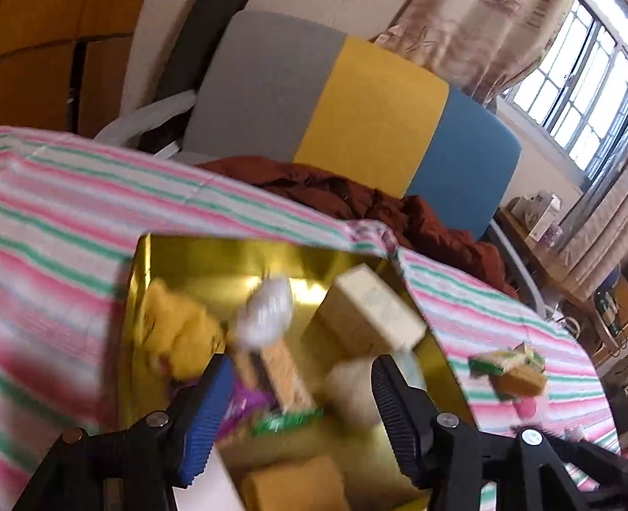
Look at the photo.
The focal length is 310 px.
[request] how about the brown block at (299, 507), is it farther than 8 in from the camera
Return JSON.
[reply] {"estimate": false}
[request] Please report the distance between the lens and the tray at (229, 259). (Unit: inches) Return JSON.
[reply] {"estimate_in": 11.6}
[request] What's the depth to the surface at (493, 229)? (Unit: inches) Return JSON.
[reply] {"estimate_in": 39.5}
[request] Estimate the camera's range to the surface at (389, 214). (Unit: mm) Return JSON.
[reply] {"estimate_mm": 821}
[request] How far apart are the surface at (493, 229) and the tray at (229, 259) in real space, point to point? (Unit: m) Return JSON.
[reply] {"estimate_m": 1.045}
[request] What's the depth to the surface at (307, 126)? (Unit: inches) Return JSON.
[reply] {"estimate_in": 34.9}
